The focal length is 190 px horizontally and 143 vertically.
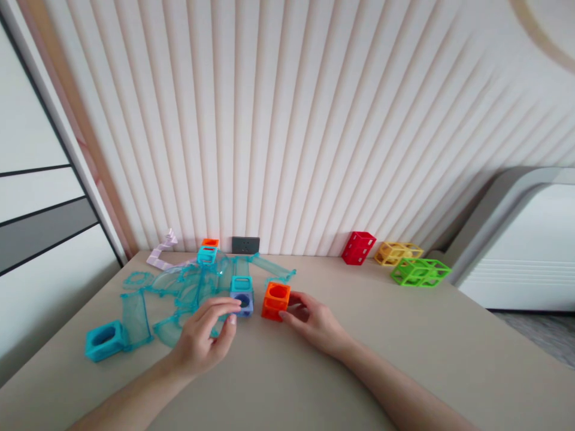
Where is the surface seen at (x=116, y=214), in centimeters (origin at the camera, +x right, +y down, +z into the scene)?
(-50.7, -0.5, 46.2)

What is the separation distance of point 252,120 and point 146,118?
0.22 metres

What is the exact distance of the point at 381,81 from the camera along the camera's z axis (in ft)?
1.24

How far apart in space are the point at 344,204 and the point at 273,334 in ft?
1.43

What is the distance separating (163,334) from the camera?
327mm

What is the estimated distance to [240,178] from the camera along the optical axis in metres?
0.46

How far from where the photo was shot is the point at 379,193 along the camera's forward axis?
55.3cm

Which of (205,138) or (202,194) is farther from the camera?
(202,194)

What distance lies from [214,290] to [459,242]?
0.71 meters

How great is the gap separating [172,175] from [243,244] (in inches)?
13.53

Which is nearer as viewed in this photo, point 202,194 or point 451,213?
point 202,194

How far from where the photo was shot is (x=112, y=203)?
1.433 ft

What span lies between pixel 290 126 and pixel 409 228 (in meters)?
0.53

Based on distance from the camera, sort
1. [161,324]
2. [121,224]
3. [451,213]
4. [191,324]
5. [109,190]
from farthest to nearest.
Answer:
[451,213], [121,224], [109,190], [161,324], [191,324]

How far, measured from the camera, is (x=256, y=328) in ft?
1.28

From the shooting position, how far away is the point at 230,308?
0.908 feet

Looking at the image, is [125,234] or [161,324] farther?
[125,234]

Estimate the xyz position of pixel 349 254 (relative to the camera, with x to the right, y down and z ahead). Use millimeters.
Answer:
(184, 160, 643)

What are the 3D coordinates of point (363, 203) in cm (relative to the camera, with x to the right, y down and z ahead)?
(19.8, -4.6, 56.3)

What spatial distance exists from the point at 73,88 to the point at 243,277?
624 millimetres

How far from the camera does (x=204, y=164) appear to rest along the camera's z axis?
0.42 m

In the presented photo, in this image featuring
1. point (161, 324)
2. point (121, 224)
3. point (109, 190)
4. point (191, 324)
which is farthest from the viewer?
point (121, 224)

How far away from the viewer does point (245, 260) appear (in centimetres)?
57.7
